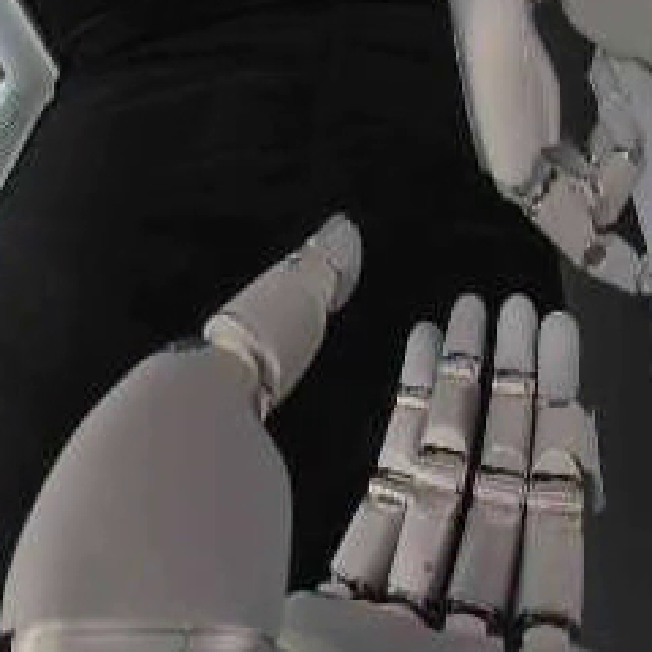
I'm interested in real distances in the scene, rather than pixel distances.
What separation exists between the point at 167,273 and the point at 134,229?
0.17 m

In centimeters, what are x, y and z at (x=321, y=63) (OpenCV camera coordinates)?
(-0.8, -59.8, 96.8)

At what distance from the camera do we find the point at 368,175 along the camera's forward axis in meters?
0.78

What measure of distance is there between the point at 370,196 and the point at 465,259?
0.22 m

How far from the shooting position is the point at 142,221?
2.749ft

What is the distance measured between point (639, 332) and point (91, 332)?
0.93 m

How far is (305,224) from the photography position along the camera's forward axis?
29.70 inches

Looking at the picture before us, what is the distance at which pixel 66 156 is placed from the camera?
3.388 ft

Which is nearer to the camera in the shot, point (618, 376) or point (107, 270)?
point (618, 376)

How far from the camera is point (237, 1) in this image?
1.16 m

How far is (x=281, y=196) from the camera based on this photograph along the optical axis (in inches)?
31.31

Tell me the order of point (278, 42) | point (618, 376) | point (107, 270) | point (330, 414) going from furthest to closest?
point (278, 42)
point (107, 270)
point (330, 414)
point (618, 376)

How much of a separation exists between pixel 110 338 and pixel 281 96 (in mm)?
656

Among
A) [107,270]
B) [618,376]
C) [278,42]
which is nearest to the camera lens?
[618,376]

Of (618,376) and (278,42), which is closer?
(618,376)

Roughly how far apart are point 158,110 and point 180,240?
484mm

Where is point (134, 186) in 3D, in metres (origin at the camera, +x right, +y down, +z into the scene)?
(-0.507, -0.312, 0.897)

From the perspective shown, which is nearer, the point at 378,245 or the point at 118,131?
the point at 378,245

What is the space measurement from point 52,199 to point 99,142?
20.7 centimetres

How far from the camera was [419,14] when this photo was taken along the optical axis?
1.01 metres

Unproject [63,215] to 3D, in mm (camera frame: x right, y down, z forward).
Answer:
(-758, -279, 910)

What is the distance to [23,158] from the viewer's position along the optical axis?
1.11 meters

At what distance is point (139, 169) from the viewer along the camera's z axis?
919mm
